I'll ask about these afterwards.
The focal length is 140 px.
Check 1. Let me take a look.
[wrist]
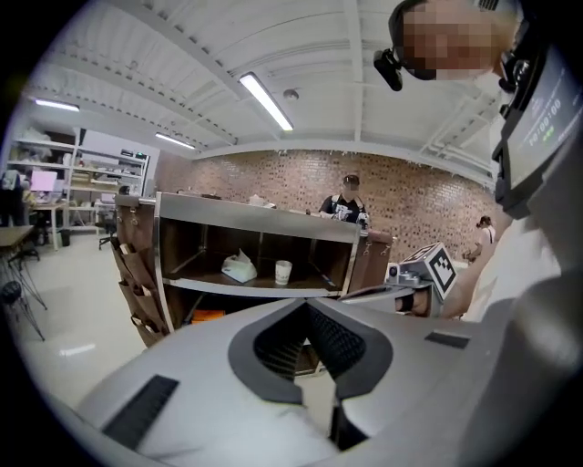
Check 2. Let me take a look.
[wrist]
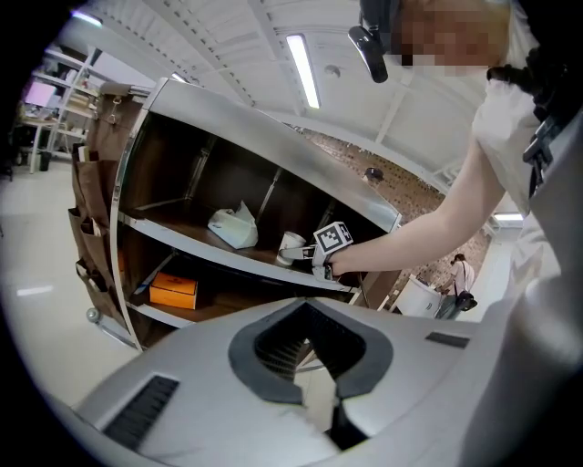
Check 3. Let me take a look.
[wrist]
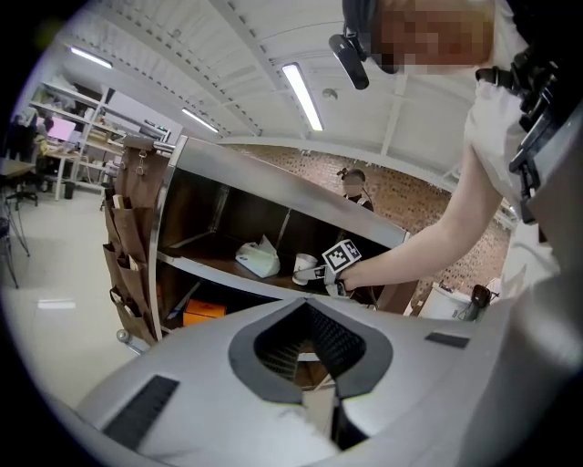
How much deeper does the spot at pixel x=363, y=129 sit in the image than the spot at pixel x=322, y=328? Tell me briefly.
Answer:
169.7 centimetres, approximately.
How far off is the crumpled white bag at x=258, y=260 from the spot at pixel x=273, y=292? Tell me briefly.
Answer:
Just about 11.7 centimetres.
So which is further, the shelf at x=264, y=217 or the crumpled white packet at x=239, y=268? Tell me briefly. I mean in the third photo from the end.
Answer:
That would be the crumpled white packet.
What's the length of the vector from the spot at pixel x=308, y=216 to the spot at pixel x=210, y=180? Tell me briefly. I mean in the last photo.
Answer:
Estimated: 50.4 centimetres.
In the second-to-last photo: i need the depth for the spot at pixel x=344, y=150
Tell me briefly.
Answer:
Maybe 208.7 centimetres.
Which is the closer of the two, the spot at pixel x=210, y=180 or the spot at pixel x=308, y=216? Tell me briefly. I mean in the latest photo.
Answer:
Closer: the spot at pixel x=210, y=180
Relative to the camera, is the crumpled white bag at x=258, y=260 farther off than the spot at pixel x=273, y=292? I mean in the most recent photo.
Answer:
yes
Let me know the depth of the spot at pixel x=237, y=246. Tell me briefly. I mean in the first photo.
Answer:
Roughly 79.6 centimetres from the viewpoint.
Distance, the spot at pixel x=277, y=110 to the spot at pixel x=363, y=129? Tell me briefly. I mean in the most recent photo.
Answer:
Just about 155.8 centimetres.
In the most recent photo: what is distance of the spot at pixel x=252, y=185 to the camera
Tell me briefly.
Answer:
About 28.8 centimetres.
